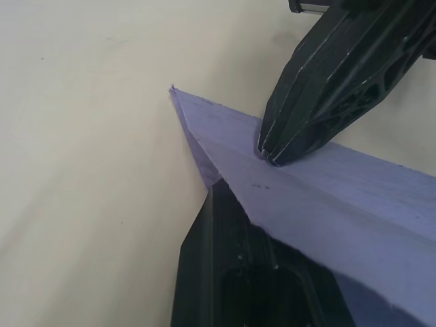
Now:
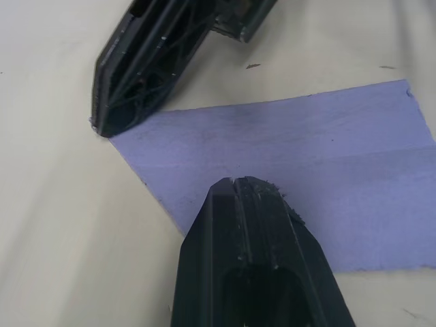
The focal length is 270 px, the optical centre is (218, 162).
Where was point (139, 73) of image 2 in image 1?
moved
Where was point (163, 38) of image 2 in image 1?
moved
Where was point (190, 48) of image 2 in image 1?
moved
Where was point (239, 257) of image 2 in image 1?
on the gripper
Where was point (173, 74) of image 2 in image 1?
moved
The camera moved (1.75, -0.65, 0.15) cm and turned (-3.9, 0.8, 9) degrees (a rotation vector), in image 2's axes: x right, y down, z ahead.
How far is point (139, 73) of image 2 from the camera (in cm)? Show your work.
In image 1: it moved, so can't triangulate
Depth by eye ≈ 10.2 cm
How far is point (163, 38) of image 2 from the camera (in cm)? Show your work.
In image 1: it moved, so can't triangulate
Depth by eye ≈ 9.8 cm
